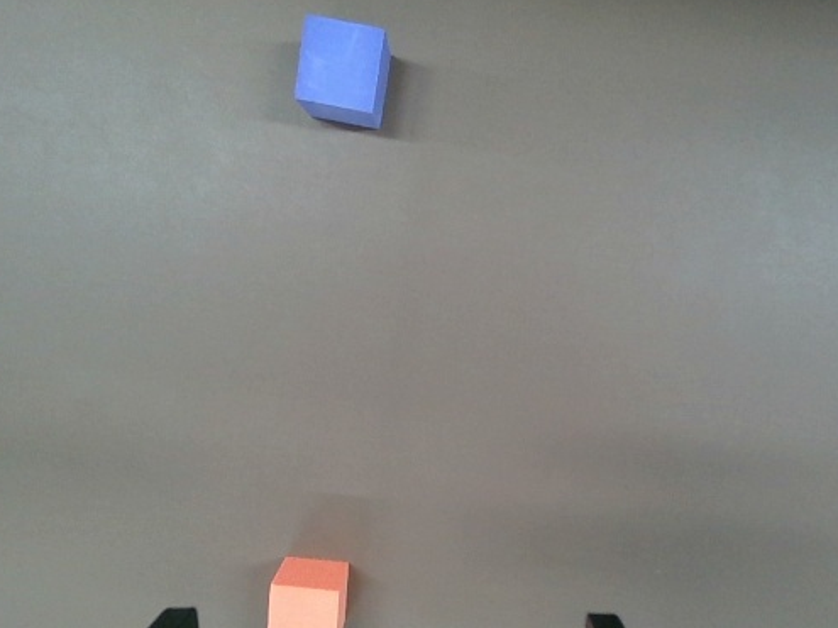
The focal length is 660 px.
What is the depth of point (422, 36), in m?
0.536
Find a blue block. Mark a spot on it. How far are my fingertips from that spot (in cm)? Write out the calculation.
Where the fingertips would meet: pixel (397, 625), depth ~ 16.4 cm
Blue block: pixel (344, 63), depth ~ 48.5 cm
Ahead = object depth - fingertip depth = 48.5 - 16.4 = 32.1 cm
Right of the fingertips ~ -6.1 cm
Down from the fingertips ~ -30.1 cm
Total distance = sqrt(ahead**2 + right**2 + down**2) = sqrt(32.1**2 + (-6.1)**2 + (-30.1)**2) = 44.4 cm
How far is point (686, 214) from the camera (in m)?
0.563
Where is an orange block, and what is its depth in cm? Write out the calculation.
Location: (307, 600)
Edge pixels: (270, 603), (344, 609)
Apparent span = sqrt((344 - 270)**2 + (609 - 603)**2) = 74 px
Physical span ~ 6.4 cm
Distance from the camera = focal length * physical span / apparent span = 660 * 6.4 / 74 = 57.1 cm
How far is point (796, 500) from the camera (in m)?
0.611
